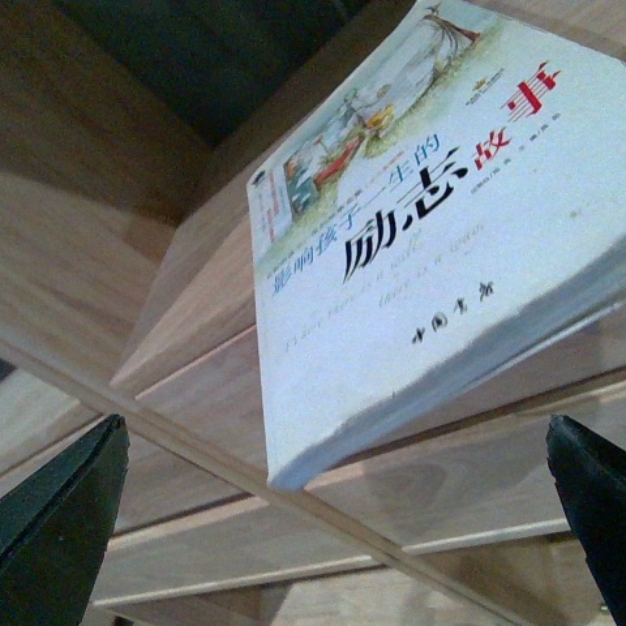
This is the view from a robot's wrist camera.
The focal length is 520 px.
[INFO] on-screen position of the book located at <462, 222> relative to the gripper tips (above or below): above
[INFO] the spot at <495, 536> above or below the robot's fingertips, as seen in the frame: below
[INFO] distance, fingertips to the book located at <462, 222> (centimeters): 8
